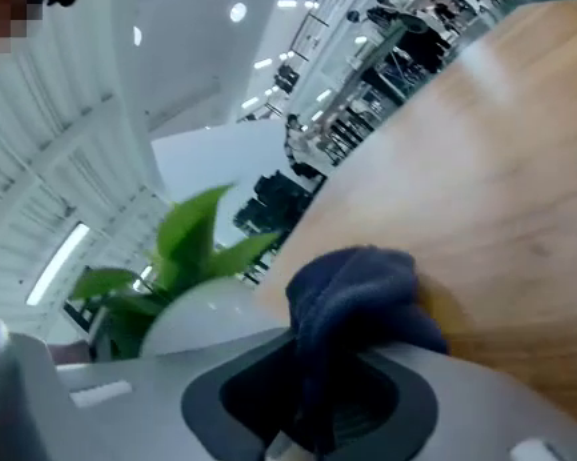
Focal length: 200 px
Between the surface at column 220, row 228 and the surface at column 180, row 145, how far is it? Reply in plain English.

Measured in 3D, the distance from the surface at column 180, row 145 to the surface at column 220, row 228 is 7 ft.

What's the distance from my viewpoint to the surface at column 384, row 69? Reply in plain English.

The distance between the lens and the surface at column 384, row 69 is 11 ft.

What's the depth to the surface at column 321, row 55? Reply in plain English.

The camera sees the surface at column 321, row 55 at a depth of 16 ft.

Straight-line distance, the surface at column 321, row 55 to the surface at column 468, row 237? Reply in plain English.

The surface at column 321, row 55 and the surface at column 468, row 237 are 24 ft apart.

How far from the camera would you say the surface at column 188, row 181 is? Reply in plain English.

The depth of the surface at column 188, row 181 is 12 ft.

